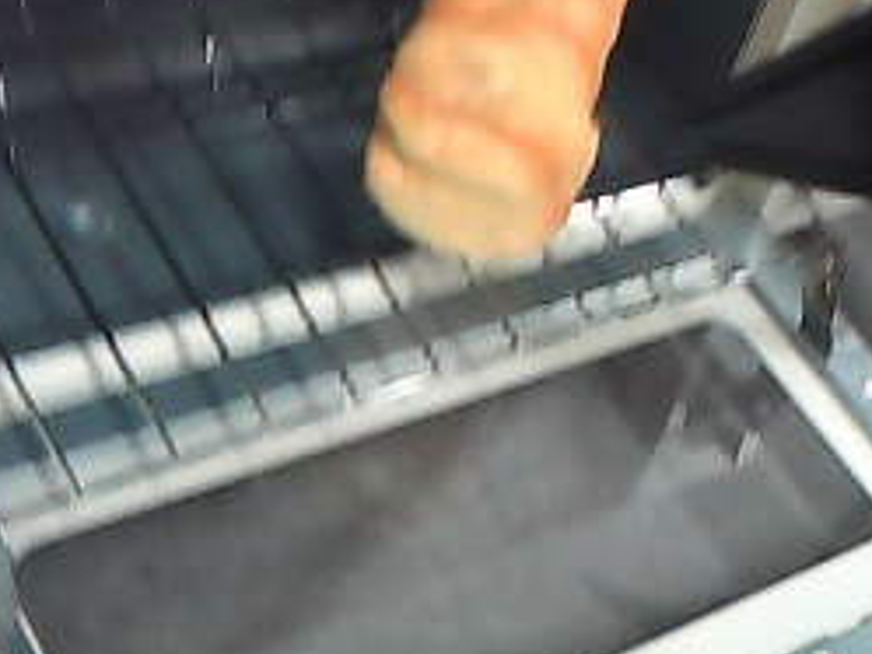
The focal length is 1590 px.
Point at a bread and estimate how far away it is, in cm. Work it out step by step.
Pixel: (495, 85)
Endpoints: (392, 57), (597, 118)
Apparent span = sqrt((597 - 392)^2 + (118 - 57)^2) = 214 px
Real span: about 5.4 cm
Distance = focal length * real span / apparent span = 1590 * 5.4 / 214 = 40.1 cm
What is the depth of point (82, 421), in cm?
39.3
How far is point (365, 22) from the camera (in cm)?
51.5
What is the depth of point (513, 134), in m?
0.395
